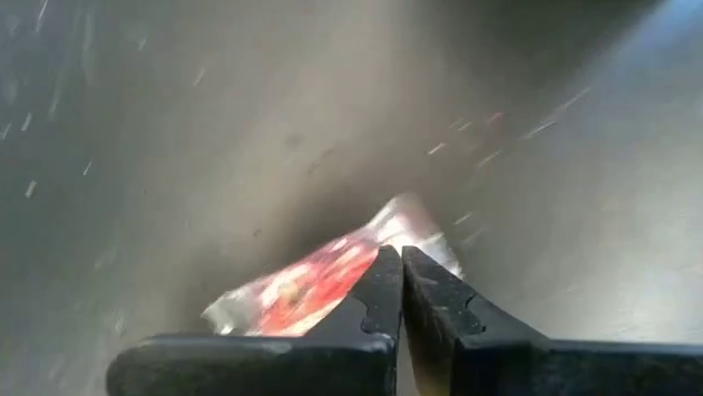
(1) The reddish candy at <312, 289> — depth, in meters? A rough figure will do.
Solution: About 0.13 meters.
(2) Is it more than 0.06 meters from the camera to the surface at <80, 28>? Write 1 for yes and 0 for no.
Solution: 1
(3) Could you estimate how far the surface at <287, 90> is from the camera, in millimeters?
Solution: About 136 millimeters.
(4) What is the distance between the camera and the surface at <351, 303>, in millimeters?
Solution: About 69 millimeters.
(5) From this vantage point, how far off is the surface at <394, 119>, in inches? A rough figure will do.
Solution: About 5 inches.
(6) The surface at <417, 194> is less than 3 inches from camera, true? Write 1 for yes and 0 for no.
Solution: 0
